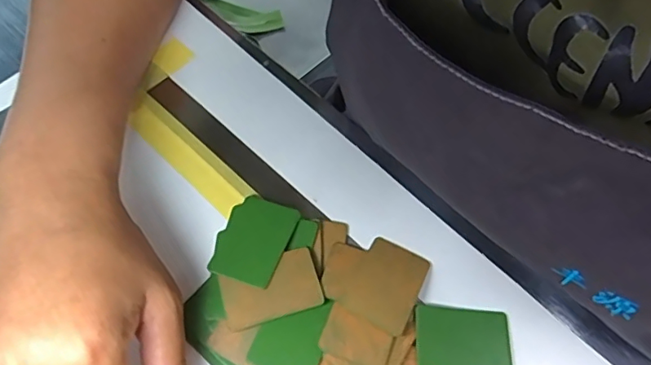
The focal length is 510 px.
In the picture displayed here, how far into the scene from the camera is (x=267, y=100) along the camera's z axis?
0.345 m

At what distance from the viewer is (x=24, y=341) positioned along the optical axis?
0.629 feet

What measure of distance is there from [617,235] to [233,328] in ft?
0.605

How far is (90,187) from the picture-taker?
237 mm

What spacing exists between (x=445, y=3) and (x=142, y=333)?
20.0 cm

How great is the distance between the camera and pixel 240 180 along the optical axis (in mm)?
314

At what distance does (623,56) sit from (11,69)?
1.184ft

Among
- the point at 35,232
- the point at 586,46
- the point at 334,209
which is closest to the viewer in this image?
the point at 586,46

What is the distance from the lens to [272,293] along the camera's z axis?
10.67 inches

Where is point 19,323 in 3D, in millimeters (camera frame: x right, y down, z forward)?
(-117, 54, 196)

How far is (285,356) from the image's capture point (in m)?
0.259

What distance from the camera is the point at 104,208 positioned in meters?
0.236

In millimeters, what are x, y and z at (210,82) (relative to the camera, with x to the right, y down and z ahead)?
(-79, -69, 352)

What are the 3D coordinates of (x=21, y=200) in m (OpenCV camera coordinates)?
(-0.136, 0.008, 0.230)

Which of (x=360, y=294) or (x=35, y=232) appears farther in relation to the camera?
(x=360, y=294)

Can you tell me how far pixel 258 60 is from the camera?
1.175 ft

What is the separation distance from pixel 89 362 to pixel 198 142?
163 millimetres

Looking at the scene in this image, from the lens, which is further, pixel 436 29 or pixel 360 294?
pixel 360 294

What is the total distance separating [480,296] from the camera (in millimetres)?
287

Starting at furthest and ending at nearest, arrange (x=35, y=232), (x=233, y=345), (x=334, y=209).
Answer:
1. (x=334, y=209)
2. (x=233, y=345)
3. (x=35, y=232)

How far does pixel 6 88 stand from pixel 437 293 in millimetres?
308

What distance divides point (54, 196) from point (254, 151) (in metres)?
0.127

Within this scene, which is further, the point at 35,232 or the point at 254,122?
the point at 254,122
